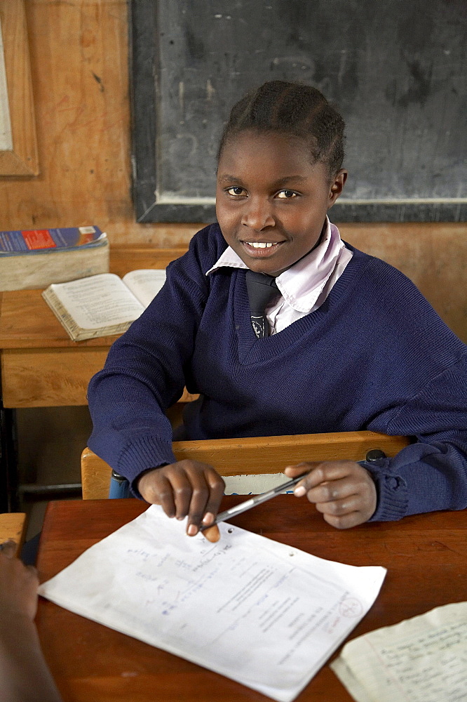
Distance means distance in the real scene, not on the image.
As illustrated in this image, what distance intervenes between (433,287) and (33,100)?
1508 mm

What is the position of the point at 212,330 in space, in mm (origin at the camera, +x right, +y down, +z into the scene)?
(-36, -36, 1174)

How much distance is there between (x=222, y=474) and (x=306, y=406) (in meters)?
0.23

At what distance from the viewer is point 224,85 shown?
2.09 metres

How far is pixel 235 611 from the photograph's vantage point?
0.67 m

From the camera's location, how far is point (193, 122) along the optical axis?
2.13 metres

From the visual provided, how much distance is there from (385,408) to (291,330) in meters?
0.20

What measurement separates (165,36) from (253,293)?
1248 mm

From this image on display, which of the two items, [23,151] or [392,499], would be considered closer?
[392,499]

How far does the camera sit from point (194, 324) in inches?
47.0

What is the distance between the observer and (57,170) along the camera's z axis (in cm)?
214

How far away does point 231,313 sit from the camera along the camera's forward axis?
45.6 inches

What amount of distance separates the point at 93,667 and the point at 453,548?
43cm

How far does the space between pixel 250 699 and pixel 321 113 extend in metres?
0.80

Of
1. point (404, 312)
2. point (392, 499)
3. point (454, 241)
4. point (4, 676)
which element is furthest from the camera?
point (454, 241)

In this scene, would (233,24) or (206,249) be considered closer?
(206,249)

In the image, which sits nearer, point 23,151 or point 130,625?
point 130,625

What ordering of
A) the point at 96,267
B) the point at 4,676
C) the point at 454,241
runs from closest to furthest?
the point at 4,676 → the point at 96,267 → the point at 454,241

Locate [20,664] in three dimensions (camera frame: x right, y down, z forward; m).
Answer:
(-0.18, 0.27, 0.57)

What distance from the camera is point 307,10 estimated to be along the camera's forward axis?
2.03 meters

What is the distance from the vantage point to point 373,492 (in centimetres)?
83

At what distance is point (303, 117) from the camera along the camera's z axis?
99 centimetres

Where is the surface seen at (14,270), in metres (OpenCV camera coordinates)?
(-0.62, -0.23, 1.88)
